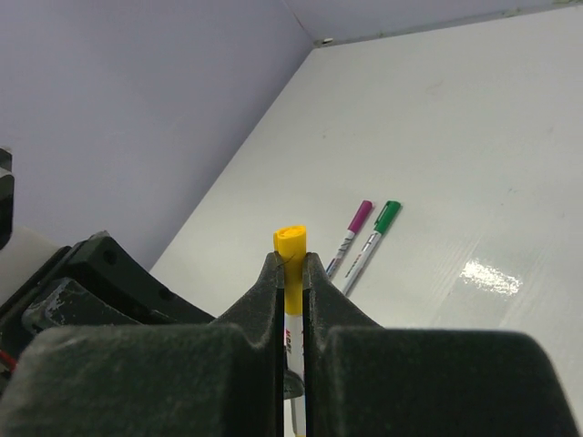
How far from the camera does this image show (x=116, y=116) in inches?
24.64

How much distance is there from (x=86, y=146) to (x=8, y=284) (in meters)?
0.548

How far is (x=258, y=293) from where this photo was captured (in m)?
0.099

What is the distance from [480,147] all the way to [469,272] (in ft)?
0.473

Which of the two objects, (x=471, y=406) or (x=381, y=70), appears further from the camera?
(x=381, y=70)

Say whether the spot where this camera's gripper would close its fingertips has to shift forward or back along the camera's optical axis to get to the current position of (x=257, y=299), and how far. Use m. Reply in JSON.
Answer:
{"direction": "back", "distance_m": 0.056}

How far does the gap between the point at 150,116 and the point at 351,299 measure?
1.678 feet

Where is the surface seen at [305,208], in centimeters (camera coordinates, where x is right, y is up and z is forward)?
(1.1, 2.1, 50.3)

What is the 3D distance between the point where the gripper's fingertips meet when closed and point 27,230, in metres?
0.125

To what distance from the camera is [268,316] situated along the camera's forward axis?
0.083m

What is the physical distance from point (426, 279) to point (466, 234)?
0.184 feet

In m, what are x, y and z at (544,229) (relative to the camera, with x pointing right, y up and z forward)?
(0.204, -0.005, 0.292)

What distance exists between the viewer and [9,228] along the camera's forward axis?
5.91 inches

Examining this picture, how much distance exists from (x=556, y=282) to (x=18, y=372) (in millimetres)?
325

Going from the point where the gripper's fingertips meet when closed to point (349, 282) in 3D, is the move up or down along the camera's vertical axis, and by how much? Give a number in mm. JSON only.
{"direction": "down", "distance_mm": 47}

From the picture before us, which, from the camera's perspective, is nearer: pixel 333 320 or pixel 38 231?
pixel 333 320

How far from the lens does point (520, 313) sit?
272 mm

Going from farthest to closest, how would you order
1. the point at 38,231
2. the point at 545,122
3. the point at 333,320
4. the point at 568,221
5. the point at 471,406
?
the point at 38,231 > the point at 545,122 > the point at 568,221 > the point at 333,320 > the point at 471,406

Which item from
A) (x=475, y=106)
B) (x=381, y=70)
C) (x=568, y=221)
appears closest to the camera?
(x=568, y=221)

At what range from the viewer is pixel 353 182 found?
1.534 feet

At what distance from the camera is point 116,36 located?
592 mm

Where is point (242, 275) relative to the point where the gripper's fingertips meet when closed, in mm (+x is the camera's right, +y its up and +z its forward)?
(-77, -59, 361)

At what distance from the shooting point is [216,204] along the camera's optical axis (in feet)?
2.227

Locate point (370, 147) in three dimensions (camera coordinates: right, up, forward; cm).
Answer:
(9.9, 10.3, 48.5)

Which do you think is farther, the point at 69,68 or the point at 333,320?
the point at 69,68

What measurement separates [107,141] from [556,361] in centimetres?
68.8

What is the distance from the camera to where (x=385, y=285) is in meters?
0.358
